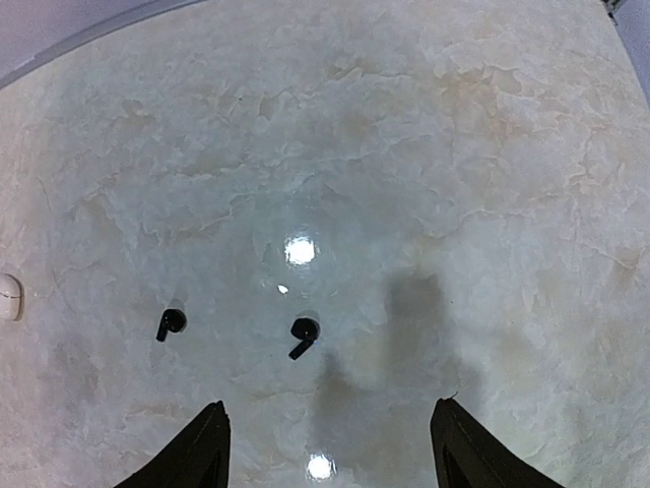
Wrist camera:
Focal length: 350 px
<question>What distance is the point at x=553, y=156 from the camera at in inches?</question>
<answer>9.3 inches</answer>
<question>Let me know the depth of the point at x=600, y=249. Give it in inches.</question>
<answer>8.9 inches</answer>
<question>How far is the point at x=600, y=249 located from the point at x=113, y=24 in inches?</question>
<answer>21.3 inches</answer>
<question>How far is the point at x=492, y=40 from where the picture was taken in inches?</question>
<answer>9.9 inches</answer>
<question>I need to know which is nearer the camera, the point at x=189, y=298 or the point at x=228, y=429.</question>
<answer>The point at x=228, y=429</answer>
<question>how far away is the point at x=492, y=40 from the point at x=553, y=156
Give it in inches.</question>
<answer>4.6 inches</answer>
